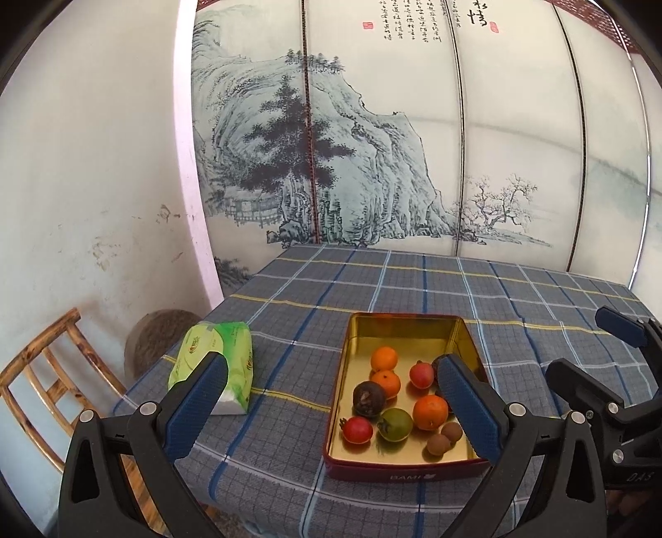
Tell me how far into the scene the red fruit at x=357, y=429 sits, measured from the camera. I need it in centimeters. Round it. 23
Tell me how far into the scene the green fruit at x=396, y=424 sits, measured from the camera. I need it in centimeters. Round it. 23
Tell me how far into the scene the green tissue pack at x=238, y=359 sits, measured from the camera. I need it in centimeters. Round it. 30
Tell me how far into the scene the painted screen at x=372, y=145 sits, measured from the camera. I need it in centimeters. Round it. 71
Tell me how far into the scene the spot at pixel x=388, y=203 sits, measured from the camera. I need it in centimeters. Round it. 79
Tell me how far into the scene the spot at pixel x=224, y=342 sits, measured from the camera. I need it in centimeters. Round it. 31
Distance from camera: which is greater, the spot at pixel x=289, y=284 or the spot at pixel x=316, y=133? spot at pixel x=316, y=133
